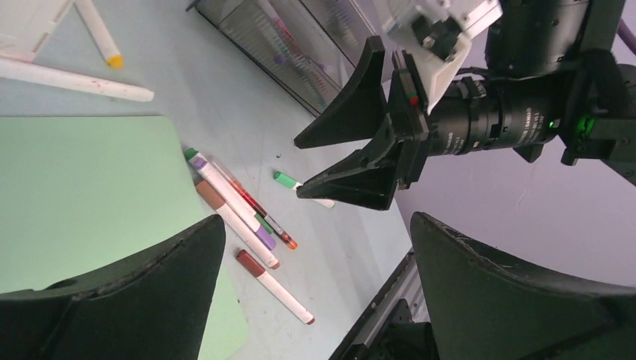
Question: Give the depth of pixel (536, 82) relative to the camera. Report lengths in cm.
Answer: Roughly 23.1 centimeters

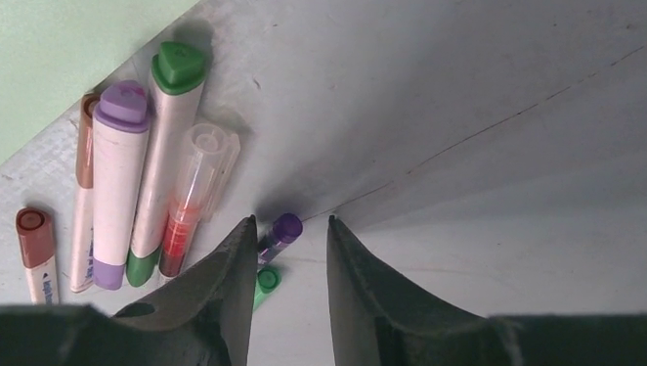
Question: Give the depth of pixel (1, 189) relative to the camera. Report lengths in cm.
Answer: Roughly 15.1 centimeters

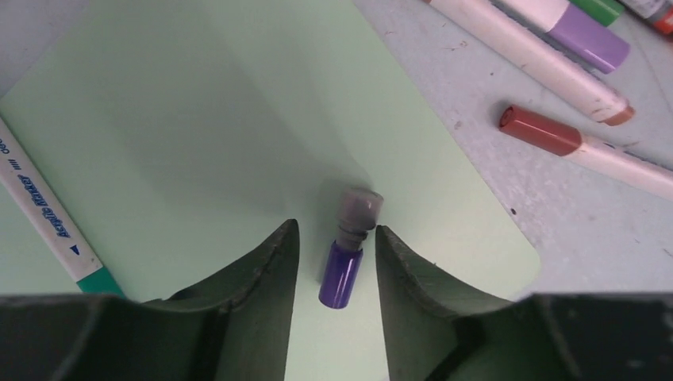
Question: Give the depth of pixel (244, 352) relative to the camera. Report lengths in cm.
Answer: Roughly 6.5 centimeters

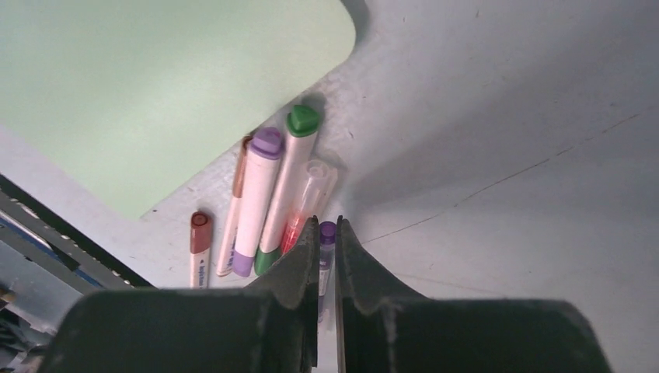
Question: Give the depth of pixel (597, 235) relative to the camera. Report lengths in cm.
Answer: Roughly 12.4 centimeters

